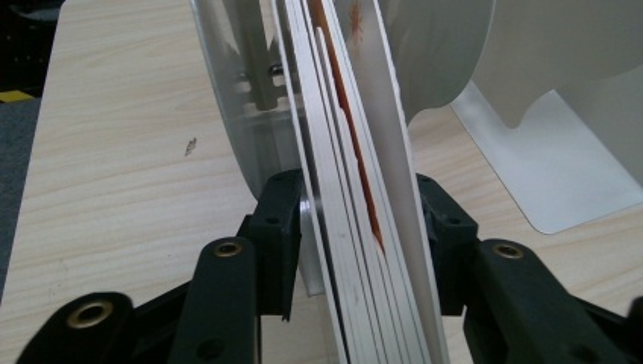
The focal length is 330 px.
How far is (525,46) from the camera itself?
189 millimetres

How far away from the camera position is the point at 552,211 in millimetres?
209

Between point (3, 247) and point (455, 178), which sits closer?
point (455, 178)

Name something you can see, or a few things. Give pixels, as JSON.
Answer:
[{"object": "metal divider", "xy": [228, 114]}]

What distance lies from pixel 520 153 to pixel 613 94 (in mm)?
68

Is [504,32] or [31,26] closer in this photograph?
[504,32]

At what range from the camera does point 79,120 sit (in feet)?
0.810

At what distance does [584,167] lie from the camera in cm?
22.5

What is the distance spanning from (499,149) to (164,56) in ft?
0.912

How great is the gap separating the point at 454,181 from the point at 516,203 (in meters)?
0.041

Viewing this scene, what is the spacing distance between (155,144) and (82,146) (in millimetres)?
53

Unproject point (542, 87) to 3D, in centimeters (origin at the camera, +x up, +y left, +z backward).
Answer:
(5.4, -12.5, -18.6)

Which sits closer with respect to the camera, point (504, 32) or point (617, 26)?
point (617, 26)

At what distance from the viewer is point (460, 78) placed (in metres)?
0.104

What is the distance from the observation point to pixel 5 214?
85.2 cm

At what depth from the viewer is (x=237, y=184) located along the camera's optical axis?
0.722 feet

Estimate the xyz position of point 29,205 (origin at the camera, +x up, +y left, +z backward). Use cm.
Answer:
(-1.5, 19.0, -21.3)

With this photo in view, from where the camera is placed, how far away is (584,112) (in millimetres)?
241
